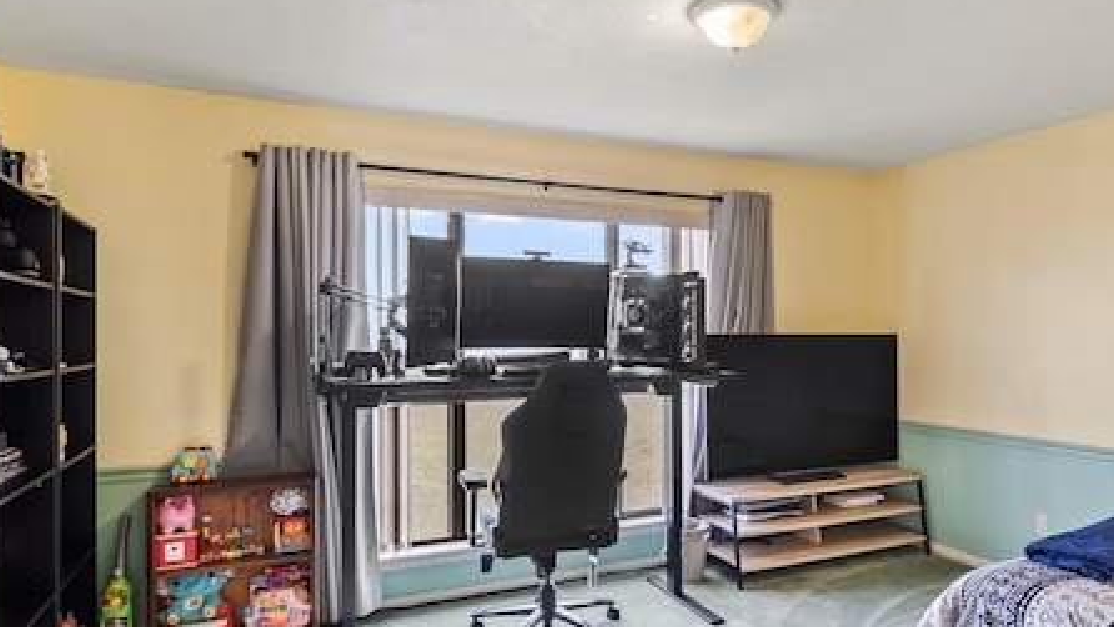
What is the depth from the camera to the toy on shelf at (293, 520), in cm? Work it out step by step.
Edge pixels: (289, 486), (295, 552)
Real size across the line of sight ≈ 28.5 cm
Apparent size = √((295 − 289)² + (552 − 486)²) = 66 px
Focal length ≈ 720 px
Depth = focal length × real size ÷ apparent size = 720 × 28.5 ÷ 66 = 310.9 cm
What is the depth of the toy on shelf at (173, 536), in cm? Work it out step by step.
Edge pixels: (175, 494), (175, 569)
Real size across the line of sight ≈ 29.8 cm
Apparent size = 569 − 494 = 75 px
Depth = focal length × real size ÷ apparent size = 720 × 29.8 ÷ 75 = 286.1 cm
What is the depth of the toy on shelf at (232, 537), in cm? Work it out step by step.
Edge pixels: (199, 541), (263, 541)
Real size across the line of sight ≈ 27.0 cm
Apparent size = 263 − 199 = 64 px
Depth = focal length × real size ÷ apparent size = 720 × 27.0 ÷ 64 = 303.8 cm
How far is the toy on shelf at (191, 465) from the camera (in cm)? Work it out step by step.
Edge pixels: (170, 468), (218, 468)
Real size across the line of sight ≈ 20.2 cm
Apparent size = 218 − 170 = 48 px
Depth = focal length × real size ÷ apparent size = 720 × 20.2 ÷ 48 = 303.0 cm
